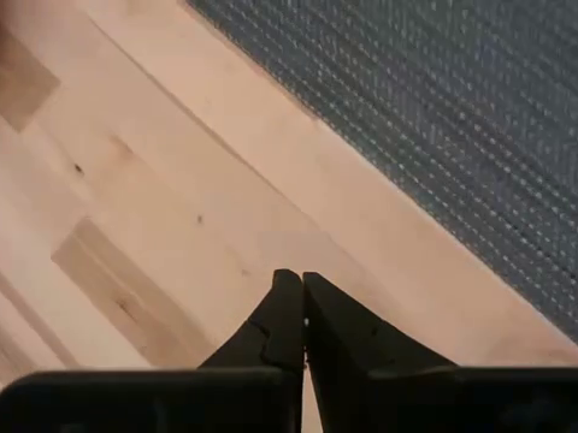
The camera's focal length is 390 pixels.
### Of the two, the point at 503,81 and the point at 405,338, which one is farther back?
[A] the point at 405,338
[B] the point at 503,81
[B] the point at 503,81

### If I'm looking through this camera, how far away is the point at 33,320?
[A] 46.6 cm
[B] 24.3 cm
[B] 24.3 cm

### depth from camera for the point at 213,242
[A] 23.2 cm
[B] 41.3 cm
[A] 23.2 cm

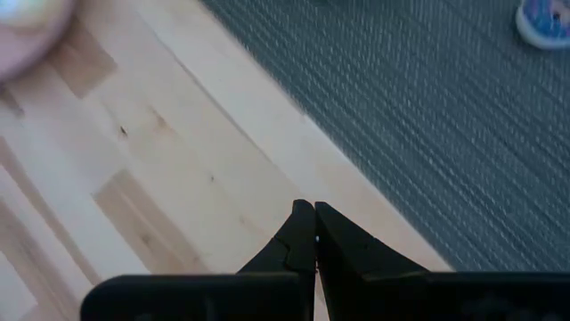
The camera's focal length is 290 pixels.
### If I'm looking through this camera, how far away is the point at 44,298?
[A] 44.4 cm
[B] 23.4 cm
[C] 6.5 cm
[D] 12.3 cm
[B] 23.4 cm

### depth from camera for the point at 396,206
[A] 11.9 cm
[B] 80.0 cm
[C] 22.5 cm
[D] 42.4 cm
[C] 22.5 cm

